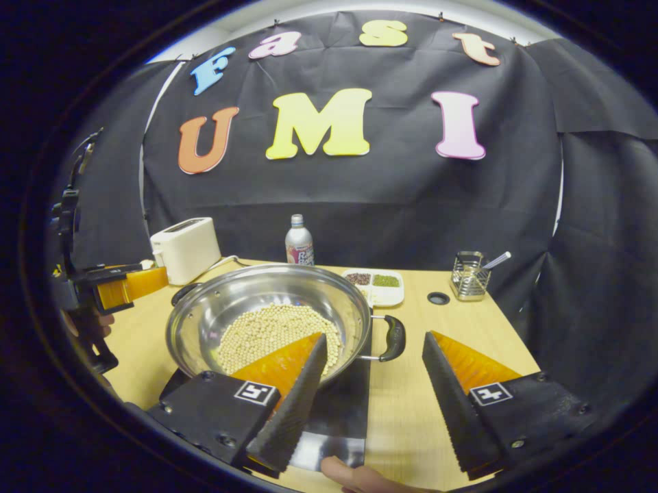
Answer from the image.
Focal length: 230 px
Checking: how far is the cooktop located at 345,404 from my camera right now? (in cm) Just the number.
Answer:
20.7
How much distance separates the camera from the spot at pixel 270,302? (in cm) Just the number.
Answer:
38.0
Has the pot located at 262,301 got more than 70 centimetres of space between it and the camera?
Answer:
Nope
